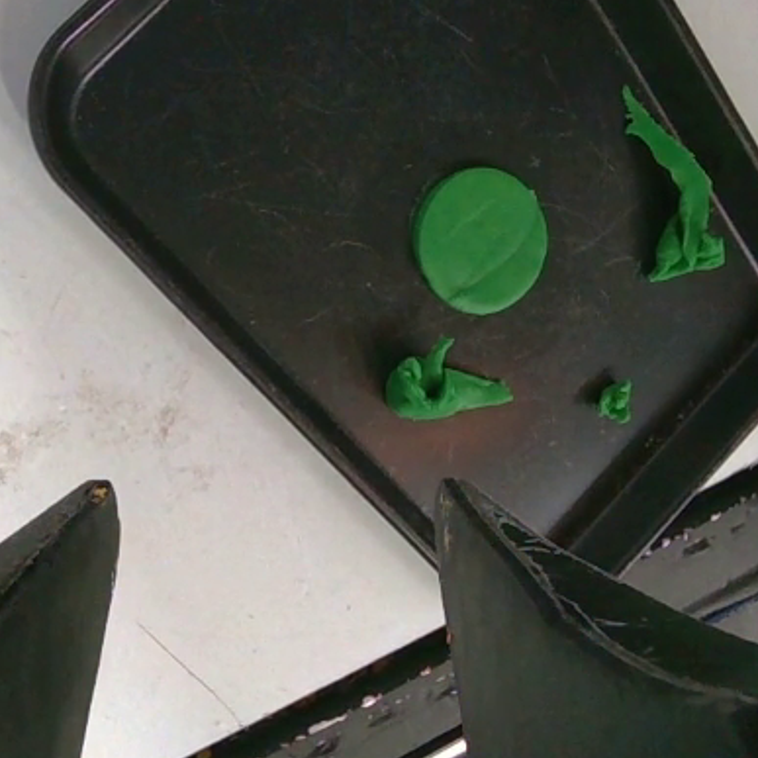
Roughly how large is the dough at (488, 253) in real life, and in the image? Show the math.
True size ~ 6.4 cm
Edge pixels: (450, 176), (513, 303)
Apparent size = sqrt((513 - 450)**2 + (303 - 176)**2) = 142 px
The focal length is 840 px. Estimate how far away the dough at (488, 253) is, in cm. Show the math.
Depth = focal length * true size / apparent size = 840 * 6.4 / 142 = 37.9 cm
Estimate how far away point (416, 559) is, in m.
0.400
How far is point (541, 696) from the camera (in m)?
0.089
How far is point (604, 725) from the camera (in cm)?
7.2
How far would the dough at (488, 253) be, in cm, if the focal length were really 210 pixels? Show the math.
Depth = focal length * true size / apparent size = 210 * 6.4 / 142 = 9.5 cm
